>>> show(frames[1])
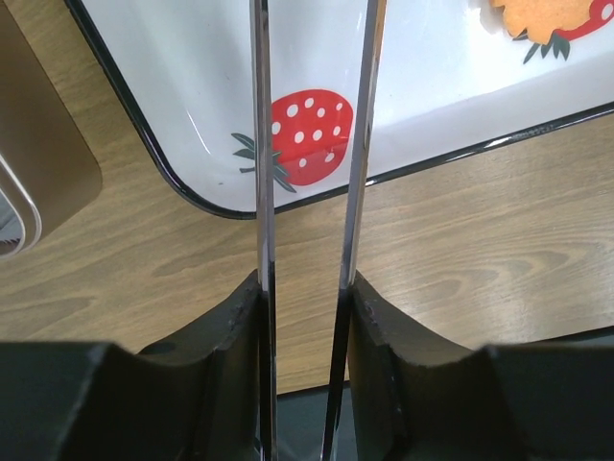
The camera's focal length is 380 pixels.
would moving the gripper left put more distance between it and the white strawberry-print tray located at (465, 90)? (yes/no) Yes.
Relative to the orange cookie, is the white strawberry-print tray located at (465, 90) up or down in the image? Down.
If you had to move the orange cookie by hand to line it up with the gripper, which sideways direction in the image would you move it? Left.
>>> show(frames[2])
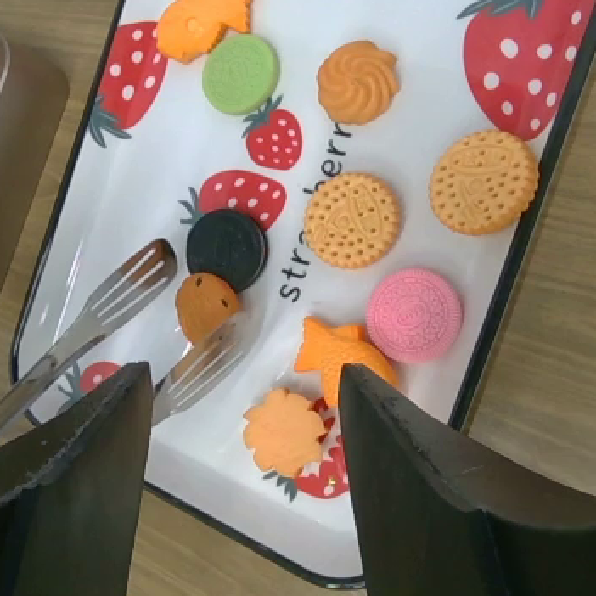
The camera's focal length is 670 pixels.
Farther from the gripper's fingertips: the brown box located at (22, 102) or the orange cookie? The brown box.
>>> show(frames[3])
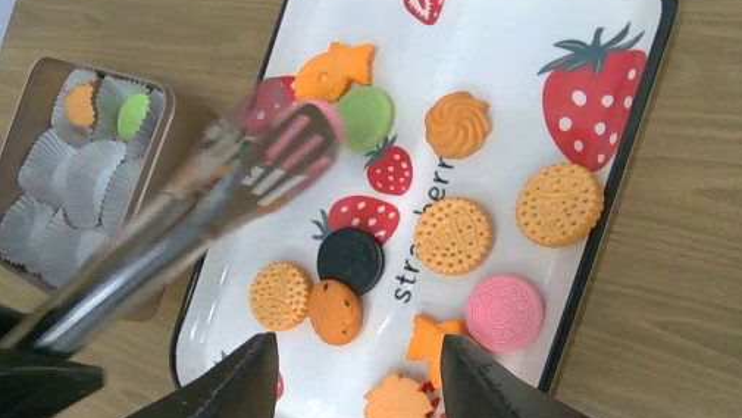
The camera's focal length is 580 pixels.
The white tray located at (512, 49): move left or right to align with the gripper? Left.
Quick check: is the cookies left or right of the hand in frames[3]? Right.
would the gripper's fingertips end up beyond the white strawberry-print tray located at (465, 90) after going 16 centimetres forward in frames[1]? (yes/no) Yes.
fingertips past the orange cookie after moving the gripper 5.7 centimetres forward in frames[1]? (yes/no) No.
